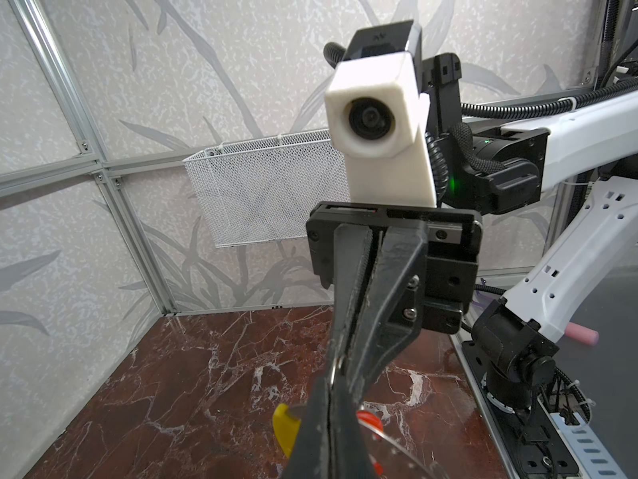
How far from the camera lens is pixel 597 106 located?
22.9 cm

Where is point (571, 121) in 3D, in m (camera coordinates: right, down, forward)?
(0.220, -0.096, 0.222)

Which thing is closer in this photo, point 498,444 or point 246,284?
point 498,444

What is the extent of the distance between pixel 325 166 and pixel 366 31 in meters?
0.47

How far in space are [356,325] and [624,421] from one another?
1.653ft

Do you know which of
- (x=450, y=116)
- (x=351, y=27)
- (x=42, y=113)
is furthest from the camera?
(x=42, y=113)

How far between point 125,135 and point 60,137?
110 millimetres

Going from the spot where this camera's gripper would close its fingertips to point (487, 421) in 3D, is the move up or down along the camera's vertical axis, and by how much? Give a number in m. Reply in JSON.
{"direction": "down", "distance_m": 0.196}

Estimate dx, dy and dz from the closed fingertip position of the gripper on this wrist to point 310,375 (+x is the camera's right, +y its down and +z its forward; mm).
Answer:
(-18, 185, 405)

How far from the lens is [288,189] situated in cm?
60.8

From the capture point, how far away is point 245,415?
1.502 ft

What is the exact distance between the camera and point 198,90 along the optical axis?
0.57 metres

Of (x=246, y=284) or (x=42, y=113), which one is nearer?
(x=42, y=113)

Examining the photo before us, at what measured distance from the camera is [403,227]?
13.9 centimetres

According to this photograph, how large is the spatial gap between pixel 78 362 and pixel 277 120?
0.62 m

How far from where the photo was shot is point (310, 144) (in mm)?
552

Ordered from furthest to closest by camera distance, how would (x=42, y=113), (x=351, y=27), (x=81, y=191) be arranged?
(x=81, y=191) → (x=42, y=113) → (x=351, y=27)

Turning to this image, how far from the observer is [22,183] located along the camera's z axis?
47.9 cm

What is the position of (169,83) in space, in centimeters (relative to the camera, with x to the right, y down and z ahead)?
(-30.8, -30.1, 56.7)

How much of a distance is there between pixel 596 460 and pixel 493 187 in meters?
0.38

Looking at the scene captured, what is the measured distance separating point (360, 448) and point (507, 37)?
2.158 ft

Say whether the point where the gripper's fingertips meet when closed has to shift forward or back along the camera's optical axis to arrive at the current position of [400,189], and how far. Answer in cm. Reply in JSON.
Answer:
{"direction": "forward", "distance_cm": 5.4}

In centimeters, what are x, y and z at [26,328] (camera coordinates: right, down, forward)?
(-51.3, 14.6, 49.5)

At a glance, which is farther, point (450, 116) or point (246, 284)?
point (246, 284)

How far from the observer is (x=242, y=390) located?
1.636 ft

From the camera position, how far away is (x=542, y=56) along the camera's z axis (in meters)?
0.48

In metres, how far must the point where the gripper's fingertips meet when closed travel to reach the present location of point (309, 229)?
0.09
